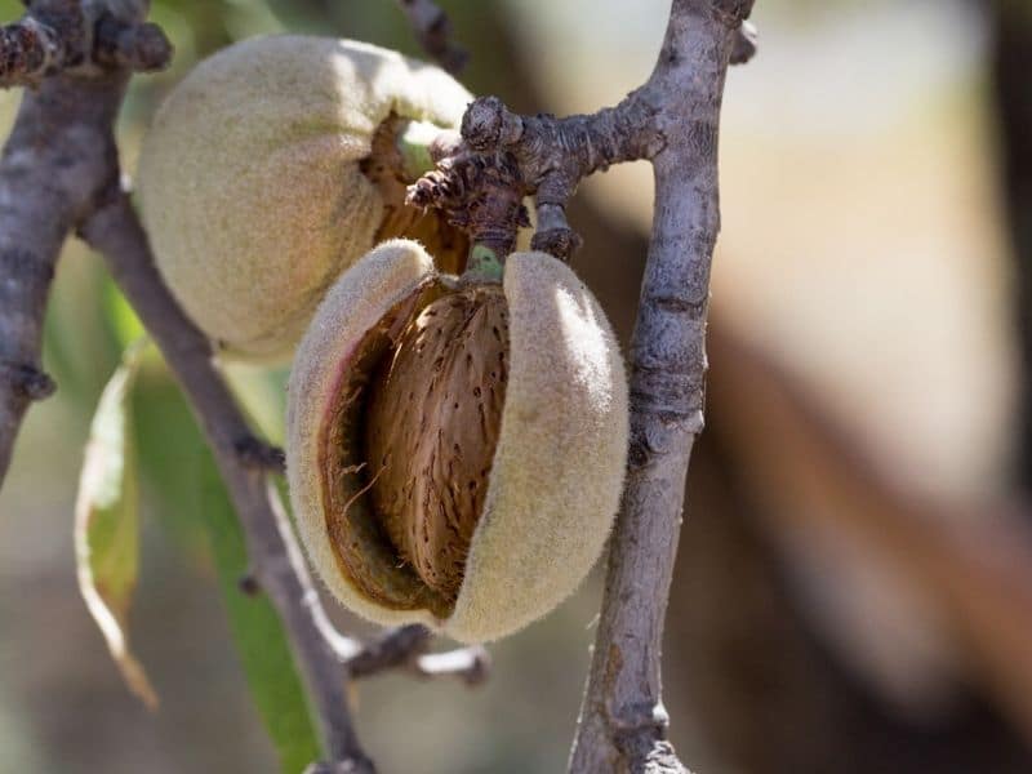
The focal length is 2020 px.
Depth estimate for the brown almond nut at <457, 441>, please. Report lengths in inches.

It's 7.6 inches away.

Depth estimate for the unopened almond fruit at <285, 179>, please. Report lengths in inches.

It's 8.7 inches away.

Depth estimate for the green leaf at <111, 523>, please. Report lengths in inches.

It's 10.4 inches away.

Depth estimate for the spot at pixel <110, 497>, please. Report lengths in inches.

It's 10.5 inches away.

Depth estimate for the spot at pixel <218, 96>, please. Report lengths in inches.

It's 8.9 inches away.

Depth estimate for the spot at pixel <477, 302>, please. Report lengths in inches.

It's 7.7 inches away.

